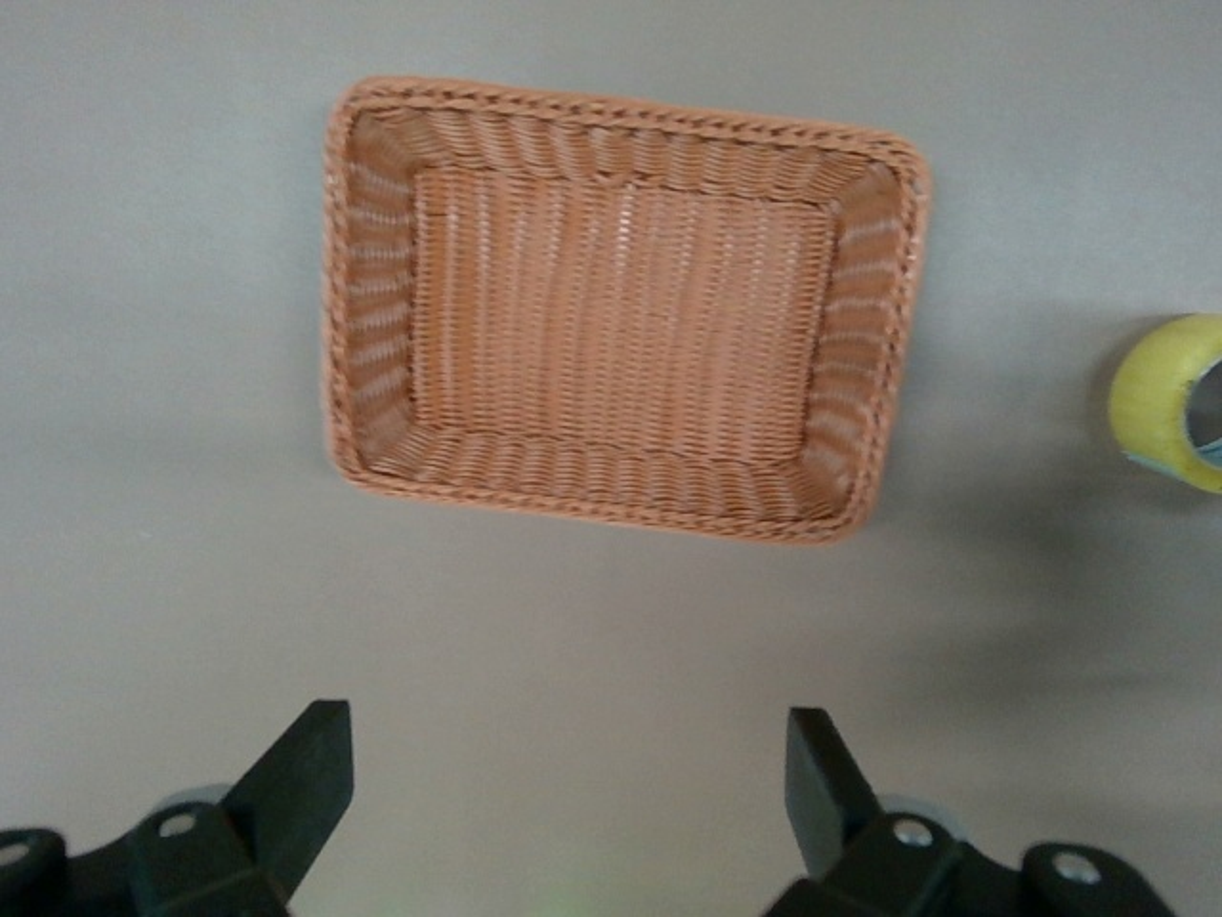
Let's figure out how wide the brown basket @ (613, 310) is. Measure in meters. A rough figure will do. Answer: Approximately 0.34 m
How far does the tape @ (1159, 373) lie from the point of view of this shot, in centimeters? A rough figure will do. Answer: Approximately 46 cm
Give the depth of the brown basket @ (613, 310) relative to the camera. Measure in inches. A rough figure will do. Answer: Approximately 19 in
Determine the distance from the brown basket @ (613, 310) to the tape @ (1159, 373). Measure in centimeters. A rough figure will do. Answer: Approximately 35 cm
